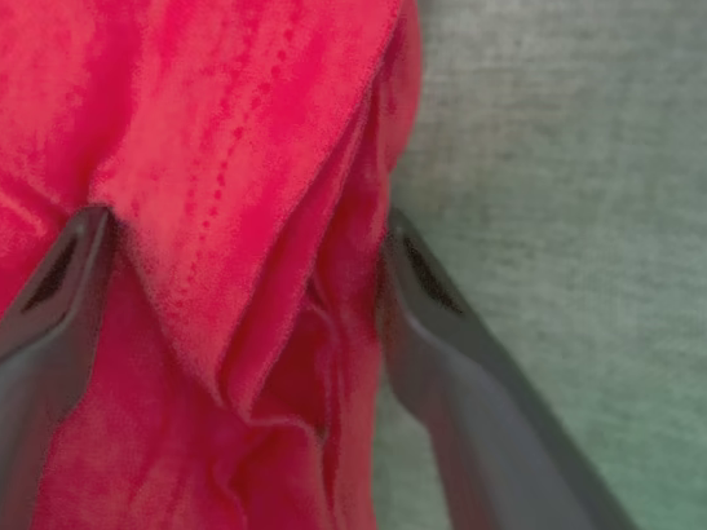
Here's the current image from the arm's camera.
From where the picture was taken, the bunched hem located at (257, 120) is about 9 centimetres away.
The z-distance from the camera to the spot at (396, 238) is 9 centimetres.
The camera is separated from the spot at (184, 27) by 9 centimetres.
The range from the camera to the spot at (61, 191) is 10 centimetres.
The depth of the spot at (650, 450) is 10 centimetres.
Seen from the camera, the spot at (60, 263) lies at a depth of 9 centimetres.
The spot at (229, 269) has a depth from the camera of 9 centimetres.
